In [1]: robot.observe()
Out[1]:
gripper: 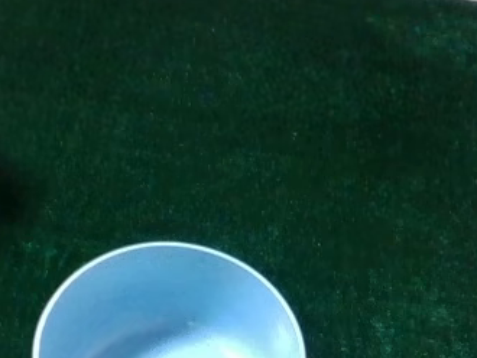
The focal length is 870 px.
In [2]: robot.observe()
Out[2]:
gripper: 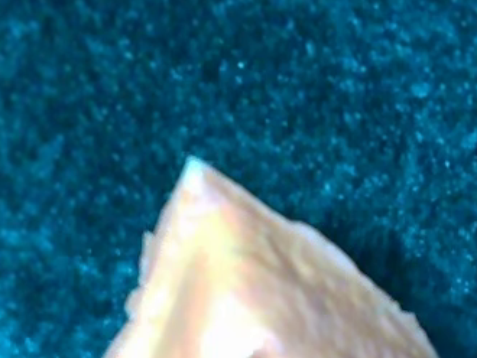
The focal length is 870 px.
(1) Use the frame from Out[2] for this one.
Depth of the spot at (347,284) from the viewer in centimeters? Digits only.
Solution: 10.6
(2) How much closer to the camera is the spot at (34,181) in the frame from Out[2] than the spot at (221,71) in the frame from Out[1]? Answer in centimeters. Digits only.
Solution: 44.0
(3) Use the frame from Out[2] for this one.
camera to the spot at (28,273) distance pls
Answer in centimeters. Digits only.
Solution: 14.0
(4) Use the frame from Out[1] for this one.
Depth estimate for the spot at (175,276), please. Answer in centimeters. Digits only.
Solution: 41.3
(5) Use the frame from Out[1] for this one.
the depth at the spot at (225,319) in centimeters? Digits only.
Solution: 42.3
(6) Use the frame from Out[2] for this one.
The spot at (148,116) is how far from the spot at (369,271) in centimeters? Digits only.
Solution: 4.6
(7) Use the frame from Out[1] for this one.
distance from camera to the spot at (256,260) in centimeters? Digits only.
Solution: 47.4
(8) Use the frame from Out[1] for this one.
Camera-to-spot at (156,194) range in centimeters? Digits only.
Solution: 49.7
